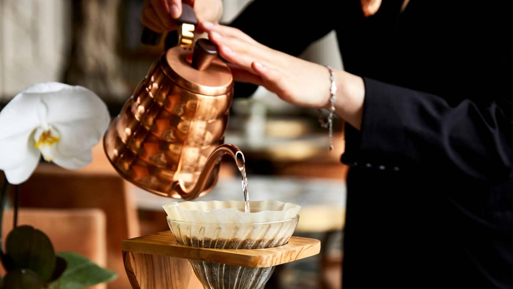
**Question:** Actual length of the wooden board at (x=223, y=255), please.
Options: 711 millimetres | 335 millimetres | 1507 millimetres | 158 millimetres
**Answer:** 158 millimetres

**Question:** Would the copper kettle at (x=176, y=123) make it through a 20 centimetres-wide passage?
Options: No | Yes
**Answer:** Yes

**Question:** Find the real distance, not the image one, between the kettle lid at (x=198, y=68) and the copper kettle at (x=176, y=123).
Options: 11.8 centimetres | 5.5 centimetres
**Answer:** 5.5 centimetres

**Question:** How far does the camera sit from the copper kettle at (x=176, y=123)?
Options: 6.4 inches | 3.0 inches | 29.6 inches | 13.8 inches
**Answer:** 29.6 inches

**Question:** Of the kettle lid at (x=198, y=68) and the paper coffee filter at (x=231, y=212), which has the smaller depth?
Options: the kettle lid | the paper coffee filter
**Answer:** the paper coffee filter

